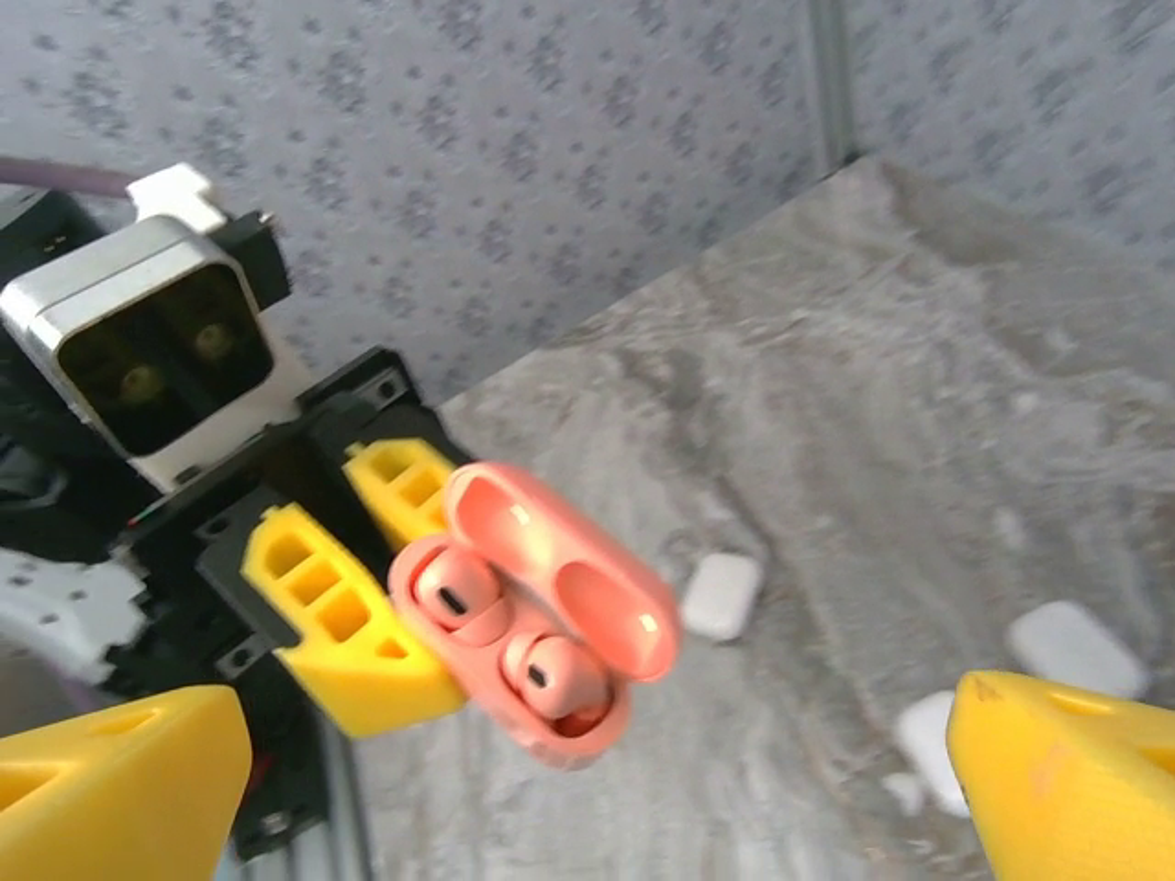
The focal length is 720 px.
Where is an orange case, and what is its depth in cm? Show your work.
Pixel: (577, 586)
Endpoints: (435, 536), (629, 691)
Apparent span = √((629 - 435)² + (691 - 536)²) = 248 px
Physical span ≈ 5.3 cm
Distance = focal length · physical span / apparent span = 720 · 5.3 / 248 = 15.4 cm
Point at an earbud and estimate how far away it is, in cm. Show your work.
Pixel: (459, 588)
Endpoints: (431, 559), (498, 635)
Apparent span = √((498 - 431)² + (635 - 559)²) = 101 px
Physical span ≈ 2.1 cm
Distance = focal length · physical span / apparent span = 720 · 2.1 / 101 = 15.0 cm
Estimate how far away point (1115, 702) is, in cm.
8.0
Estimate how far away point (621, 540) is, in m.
0.549
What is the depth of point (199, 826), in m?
0.084
